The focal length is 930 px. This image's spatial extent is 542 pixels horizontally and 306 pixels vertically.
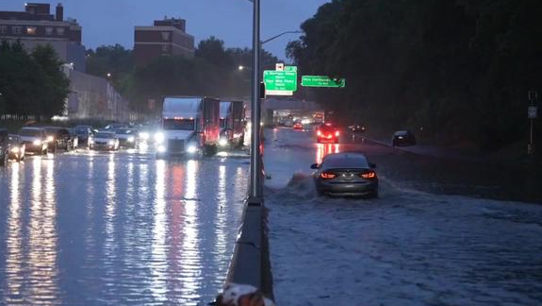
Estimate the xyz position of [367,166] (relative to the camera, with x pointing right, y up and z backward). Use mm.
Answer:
(2791, -397, -26947)

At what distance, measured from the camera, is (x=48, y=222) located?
740 inches

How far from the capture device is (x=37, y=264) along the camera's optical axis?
13.3 meters

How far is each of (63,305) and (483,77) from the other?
5822 centimetres

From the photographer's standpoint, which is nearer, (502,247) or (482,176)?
(502,247)

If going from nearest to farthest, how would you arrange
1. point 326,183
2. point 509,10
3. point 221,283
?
point 221,283, point 326,183, point 509,10

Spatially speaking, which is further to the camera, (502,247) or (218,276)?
(502,247)

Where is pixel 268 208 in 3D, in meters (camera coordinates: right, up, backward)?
(-0.08, -1.46, -24.66)

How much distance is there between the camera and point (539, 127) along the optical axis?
56795 mm

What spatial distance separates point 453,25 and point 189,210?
43418 millimetres

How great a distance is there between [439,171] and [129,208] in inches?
970

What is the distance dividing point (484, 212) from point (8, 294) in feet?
50.4

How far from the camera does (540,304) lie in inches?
447

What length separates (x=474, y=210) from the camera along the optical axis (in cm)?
2449

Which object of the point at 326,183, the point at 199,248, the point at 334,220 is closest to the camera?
the point at 199,248

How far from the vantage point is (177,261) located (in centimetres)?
1398

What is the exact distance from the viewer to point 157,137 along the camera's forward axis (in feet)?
179

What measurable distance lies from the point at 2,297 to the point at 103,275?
75.3 inches

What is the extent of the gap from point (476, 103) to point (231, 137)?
1811cm

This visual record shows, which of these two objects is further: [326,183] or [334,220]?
[326,183]

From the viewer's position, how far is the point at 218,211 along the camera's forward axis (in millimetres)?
22077

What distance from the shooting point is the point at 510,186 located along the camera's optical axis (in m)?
34.1

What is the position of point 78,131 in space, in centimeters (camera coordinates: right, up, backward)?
(-1528, 168, -7394)
